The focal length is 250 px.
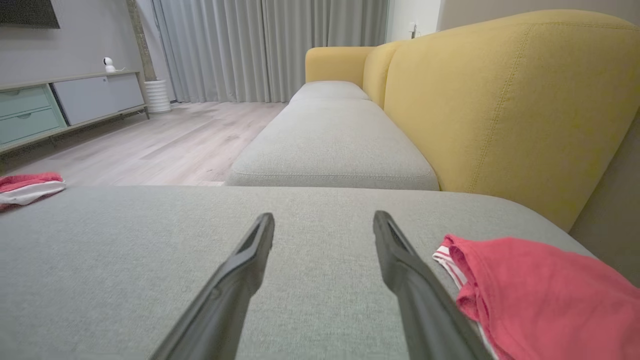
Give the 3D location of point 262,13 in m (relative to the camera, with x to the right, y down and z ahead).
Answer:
(-0.742, -2.399, 3.099)

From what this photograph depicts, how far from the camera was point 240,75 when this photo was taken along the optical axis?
3481 millimetres

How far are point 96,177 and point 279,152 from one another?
1.407 metres

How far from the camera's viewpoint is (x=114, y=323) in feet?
0.690

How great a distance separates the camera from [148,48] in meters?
2.803

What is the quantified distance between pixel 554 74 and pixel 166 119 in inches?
123.33

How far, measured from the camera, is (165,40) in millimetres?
3261

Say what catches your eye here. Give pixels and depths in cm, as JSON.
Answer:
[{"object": "low cabinet", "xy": [64, 107], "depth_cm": 177.8}, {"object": "yellow backrest", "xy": [500, 100], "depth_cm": 46.0}]

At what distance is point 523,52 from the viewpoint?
0.421 metres

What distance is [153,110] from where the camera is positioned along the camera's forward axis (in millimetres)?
2916

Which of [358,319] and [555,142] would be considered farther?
[555,142]

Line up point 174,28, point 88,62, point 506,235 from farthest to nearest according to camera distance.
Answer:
1. point 174,28
2. point 88,62
3. point 506,235

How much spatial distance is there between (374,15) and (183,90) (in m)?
2.865

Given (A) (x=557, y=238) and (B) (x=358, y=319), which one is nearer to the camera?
(B) (x=358, y=319)

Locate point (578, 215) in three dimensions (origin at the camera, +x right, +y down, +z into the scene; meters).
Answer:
(0.606, 0.036, 0.548)

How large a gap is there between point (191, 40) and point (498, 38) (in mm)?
3978

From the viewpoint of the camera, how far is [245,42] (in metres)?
3.264

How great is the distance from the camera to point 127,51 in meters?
2.683
